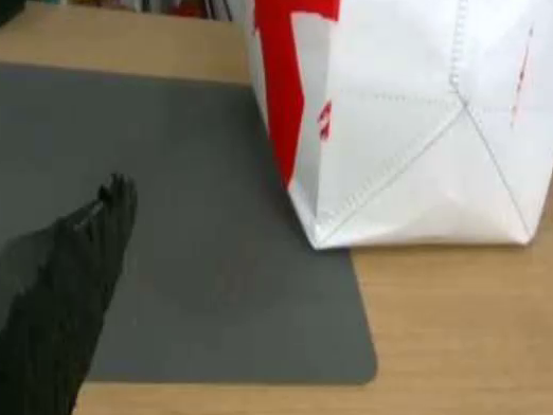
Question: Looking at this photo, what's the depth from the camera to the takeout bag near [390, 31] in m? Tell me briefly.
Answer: 0.36 metres or so.

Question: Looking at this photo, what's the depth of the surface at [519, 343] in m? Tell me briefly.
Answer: 0.37 metres or so.

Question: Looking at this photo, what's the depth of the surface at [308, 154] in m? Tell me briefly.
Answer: 0.39 metres or so.

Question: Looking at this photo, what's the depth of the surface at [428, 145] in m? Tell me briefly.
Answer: 0.39 metres or so.

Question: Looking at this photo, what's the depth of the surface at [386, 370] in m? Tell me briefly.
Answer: 0.34 metres or so.

